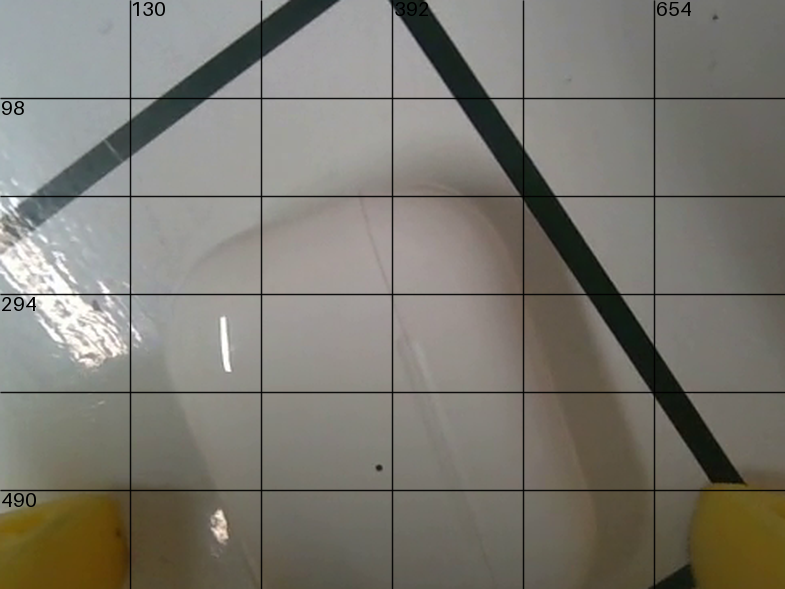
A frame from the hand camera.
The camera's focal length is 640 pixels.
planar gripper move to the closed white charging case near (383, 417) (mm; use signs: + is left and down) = [3, -25]
